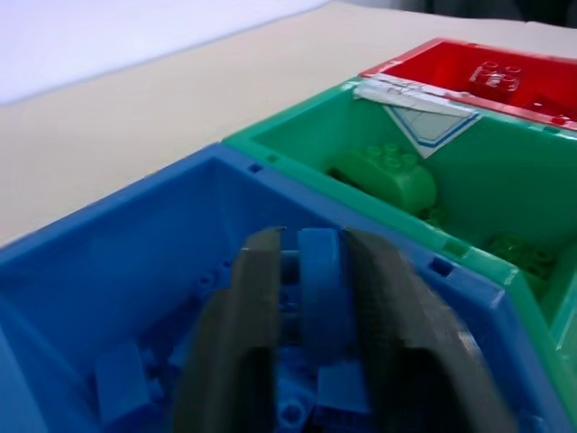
**Question:** Measure the blue block for me, longest side.
A) 3.0 in
B) 0.8 in
C) 1.9 in
D) 1.2 in
**Answer:** D) 1.2 in

